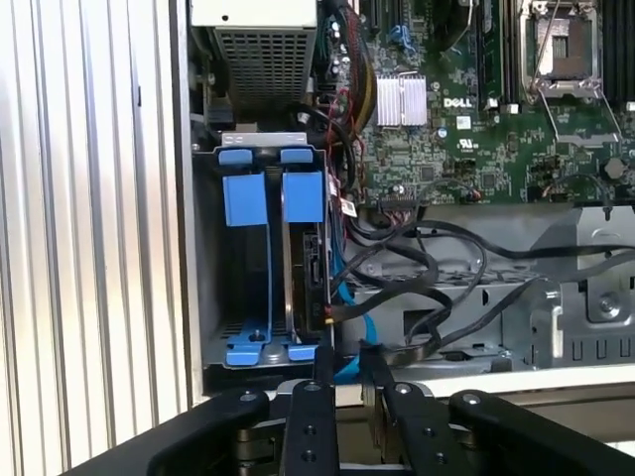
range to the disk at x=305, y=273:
0.21 metres.
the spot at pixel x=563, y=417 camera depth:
0.21 metres.
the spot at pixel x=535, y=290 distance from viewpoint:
0.24 metres.
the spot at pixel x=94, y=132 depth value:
0.34 metres.
